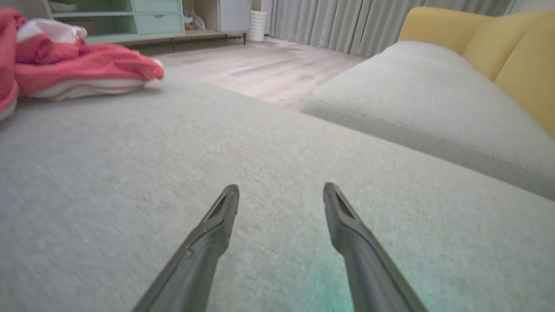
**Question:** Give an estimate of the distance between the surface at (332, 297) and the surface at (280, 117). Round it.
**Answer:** Approximately 0.20 metres.

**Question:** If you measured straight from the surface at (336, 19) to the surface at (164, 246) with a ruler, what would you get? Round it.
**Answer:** The distance is about 3.84 metres.

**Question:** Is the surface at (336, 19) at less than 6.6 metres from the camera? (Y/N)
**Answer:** Y

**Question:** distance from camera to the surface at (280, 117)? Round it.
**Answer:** About 0.26 metres from the camera.

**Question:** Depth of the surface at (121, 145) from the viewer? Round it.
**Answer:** It's 0.17 metres away.

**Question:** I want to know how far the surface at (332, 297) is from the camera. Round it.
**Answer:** 0.10 metres.

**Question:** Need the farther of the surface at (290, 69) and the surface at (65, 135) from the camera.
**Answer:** I think the surface at (290, 69).

